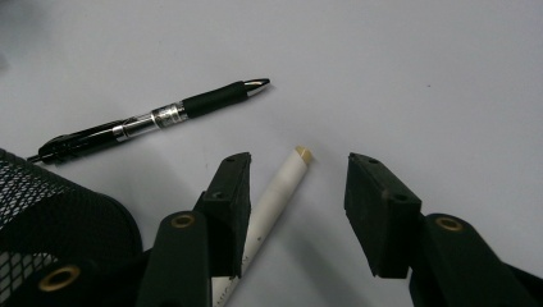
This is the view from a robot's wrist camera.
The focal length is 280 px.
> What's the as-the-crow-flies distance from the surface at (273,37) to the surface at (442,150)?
I get 131 mm.
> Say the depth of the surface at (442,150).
Maybe 153 mm.
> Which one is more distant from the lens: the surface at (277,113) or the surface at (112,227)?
The farther one is the surface at (277,113).
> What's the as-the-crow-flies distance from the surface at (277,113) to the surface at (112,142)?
Looks like 99 mm.
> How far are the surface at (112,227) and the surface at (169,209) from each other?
~29 mm
